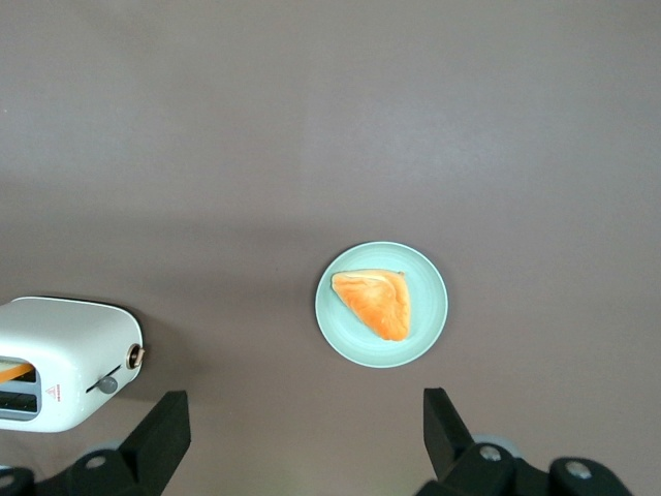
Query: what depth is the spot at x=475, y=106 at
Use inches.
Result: 22.5
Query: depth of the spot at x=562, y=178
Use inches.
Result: 22.9
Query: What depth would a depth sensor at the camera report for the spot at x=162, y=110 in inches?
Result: 23.2
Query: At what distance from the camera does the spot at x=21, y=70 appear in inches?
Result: 23.2
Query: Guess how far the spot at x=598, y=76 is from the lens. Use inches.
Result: 21.9
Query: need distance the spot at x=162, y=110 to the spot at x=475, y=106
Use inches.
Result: 18.1
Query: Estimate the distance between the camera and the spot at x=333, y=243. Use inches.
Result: 24.1
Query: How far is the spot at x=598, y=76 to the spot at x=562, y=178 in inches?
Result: 5.8
